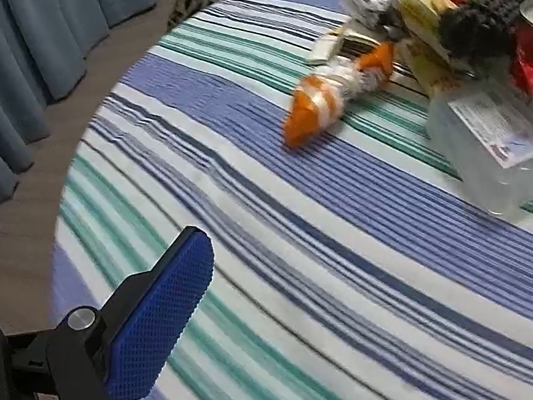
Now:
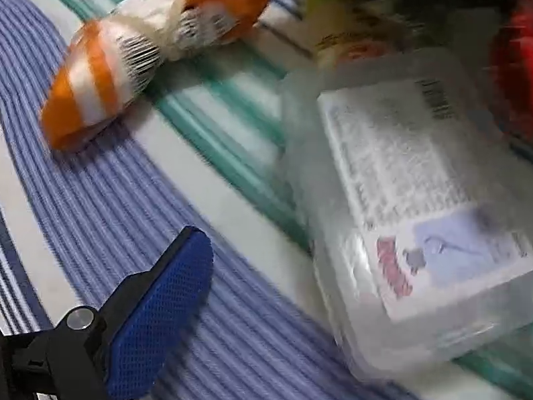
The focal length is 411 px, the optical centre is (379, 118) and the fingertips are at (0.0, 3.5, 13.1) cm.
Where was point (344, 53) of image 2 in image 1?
[443, 87]
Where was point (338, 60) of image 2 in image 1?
[442, 90]
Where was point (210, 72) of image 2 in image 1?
[368, 105]
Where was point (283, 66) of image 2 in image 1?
[408, 99]
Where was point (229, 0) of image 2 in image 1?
[384, 66]
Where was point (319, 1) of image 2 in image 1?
[422, 64]
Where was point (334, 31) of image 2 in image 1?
[437, 77]
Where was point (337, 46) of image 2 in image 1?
[439, 84]
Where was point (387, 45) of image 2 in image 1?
[463, 80]
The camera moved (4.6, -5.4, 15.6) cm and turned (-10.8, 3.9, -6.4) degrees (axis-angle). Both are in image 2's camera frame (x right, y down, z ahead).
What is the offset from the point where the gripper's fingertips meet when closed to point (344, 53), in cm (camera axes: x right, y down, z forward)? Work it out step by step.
Match in image 1: (443, 87)
Lens distortion: small
Corrected for the turn = (443, 87) rotated by (10.8, -3.9, 6.4) degrees = (424, 14)
Disparity in x = 424 - 344 = 80 px
Pixels from centre = 424 - 379 = 45 px
Depth = (focal length * move right - pixels from centre * move ahead) / disparity = (411 * 4.6 - 45 * 15.6) / 80 = (1890.6 - 702) / 80 = 1188.6 / 80 = 14.9 cm
Right of the camera = (x - centre x) * depth / focal length = (344 - 379) * 14.9 / 411 = -1.3 cm
Down from the camera = (y - centre y) * depth / focal length = (53 - 118) * 14.9 / 411 = -2.4 cm
Offset = (right, down, depth) - fingertips = (-1.3, -2.4, 14.9) - (0.0, 3.5, 13.1) = (-1.3, -5.9, 1.8) cm
Would the fingertips close on that exact spot? no
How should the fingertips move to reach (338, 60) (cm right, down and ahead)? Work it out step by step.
Match in image 1: (442, 90)
Lens distortion: small
Corrected for the turn = (442, 90) rotated by (10.8, -3.9, 6.4) degrees = (422, 17)
Disparity in x = 422 - 338 = 84 px
Pixels from centre = 422 - 379 = 43 px
Depth = (focal length * move right - pixels from centre * move ahead) / disparity = (411 * 4.6 - 43 * 15.6) / 84 = (1890.6 - 670.8) / 84 = 1219.8 / 84 = 14.5 cm
Right of the camera = (x - centre x) * depth / focal length = (338 - 379) * 14.5 / 411 = -1.4 cm
Down from the camera = (y - centre y) * depth / focal length = (60 - 118) * 14.5 / 411 = -2.0 cm
Offset = (right, down, depth) - fingertips = (-1.4, -2.0, 14.5) - (0.0, 3.5, 13.1) = (-1.4, -5.5, 1.4) cm
Would the fingertips close on that exact spot? no
